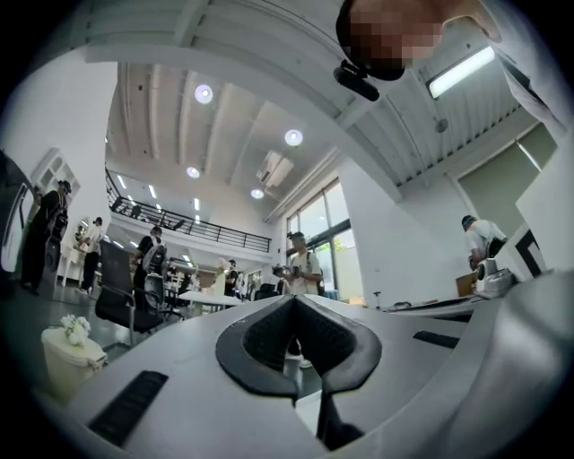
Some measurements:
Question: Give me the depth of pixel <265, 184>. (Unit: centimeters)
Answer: 542.1 cm.

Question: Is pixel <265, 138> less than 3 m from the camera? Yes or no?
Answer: no

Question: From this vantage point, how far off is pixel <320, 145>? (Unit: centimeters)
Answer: Its depth is about 442.1 cm.

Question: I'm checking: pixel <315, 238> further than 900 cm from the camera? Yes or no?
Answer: no

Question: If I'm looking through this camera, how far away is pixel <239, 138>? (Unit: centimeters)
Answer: I'd estimate 440.1 cm.

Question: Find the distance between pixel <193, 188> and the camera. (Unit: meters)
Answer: Depth: 5.317 m.

